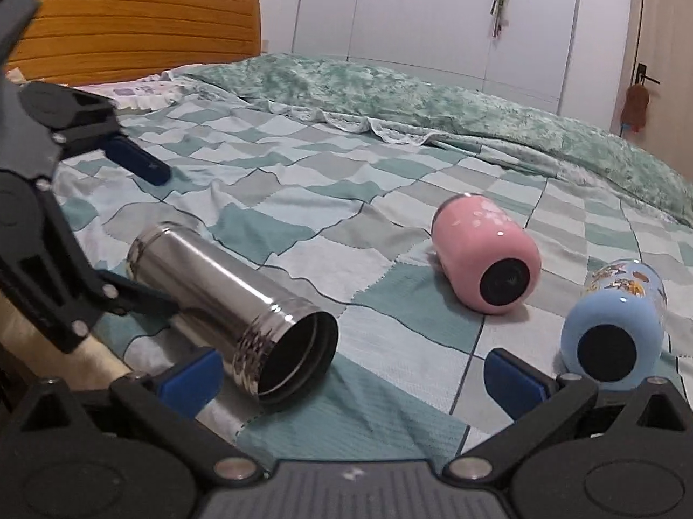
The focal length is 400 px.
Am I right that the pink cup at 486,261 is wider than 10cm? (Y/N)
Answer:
N.
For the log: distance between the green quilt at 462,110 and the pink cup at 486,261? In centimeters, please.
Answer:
84.3
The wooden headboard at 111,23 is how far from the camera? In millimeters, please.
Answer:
1178
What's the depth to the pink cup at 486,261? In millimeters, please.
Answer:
305
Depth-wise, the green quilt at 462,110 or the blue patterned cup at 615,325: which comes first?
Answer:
blue patterned cup
